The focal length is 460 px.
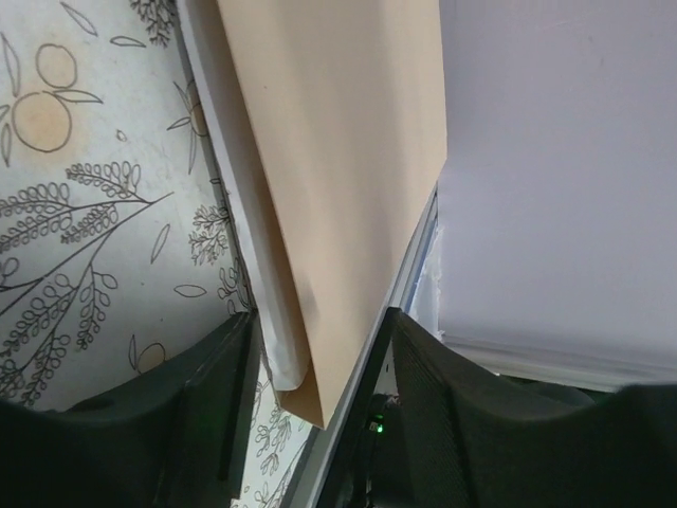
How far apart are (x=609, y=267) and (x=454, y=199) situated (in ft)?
0.626

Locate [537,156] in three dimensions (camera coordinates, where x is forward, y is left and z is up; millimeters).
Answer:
(465, -202, 99)

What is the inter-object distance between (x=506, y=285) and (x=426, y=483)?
0.524m

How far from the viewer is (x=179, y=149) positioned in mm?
116

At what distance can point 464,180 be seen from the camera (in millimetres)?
506

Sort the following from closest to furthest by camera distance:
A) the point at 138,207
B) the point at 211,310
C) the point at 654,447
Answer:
1. the point at 654,447
2. the point at 138,207
3. the point at 211,310

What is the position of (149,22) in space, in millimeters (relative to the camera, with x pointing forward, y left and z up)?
(103, 43, 53)

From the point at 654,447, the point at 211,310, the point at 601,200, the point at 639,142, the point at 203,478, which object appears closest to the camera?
the point at 654,447

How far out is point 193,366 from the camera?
9.3cm

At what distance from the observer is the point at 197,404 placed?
7.8cm

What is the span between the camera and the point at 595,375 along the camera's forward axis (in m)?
0.588

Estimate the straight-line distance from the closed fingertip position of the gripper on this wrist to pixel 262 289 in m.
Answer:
0.021

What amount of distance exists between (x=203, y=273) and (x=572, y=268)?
508mm

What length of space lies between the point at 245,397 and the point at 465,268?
0.498 m

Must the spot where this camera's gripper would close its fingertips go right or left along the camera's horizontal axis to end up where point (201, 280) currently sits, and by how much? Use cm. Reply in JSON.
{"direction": "left", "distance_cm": 3.4}

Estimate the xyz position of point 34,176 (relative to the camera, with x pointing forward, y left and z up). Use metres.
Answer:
(0.080, 0.055, 0.014)

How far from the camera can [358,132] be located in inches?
7.80

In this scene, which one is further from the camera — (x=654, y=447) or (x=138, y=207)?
(x=138, y=207)

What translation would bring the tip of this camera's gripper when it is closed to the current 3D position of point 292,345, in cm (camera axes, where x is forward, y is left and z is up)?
(1.5, 1.1, -1.3)

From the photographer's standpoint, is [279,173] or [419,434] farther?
[279,173]

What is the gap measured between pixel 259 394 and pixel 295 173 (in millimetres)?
82

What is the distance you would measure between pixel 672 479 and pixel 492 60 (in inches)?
17.86

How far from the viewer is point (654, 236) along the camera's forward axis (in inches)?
18.88

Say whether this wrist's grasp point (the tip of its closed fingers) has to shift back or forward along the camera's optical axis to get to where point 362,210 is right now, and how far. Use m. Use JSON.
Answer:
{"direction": "forward", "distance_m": 0.059}

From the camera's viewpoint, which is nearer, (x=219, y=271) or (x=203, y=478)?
(x=203, y=478)

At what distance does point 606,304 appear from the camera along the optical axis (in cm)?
54.7

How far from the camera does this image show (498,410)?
0.066m
